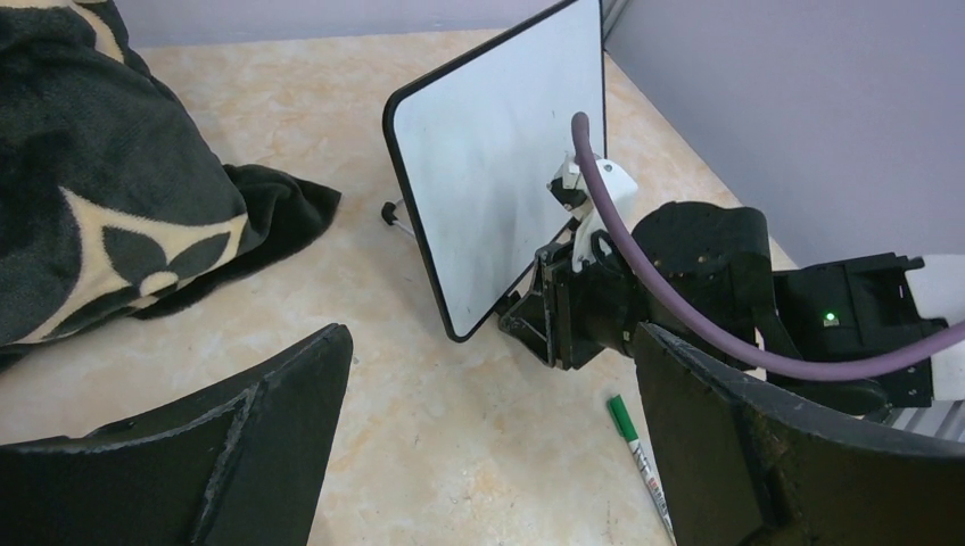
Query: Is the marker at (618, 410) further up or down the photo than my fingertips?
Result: Down.
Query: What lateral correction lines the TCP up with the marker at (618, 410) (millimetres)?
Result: Right by 117 millimetres.
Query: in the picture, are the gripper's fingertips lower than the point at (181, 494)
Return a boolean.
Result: False.
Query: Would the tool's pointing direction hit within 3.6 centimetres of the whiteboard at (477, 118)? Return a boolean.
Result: False
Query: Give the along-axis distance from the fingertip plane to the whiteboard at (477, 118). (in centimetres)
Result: ~22.7 centimetres.
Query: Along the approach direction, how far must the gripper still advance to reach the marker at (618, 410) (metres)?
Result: ~0.113 metres.
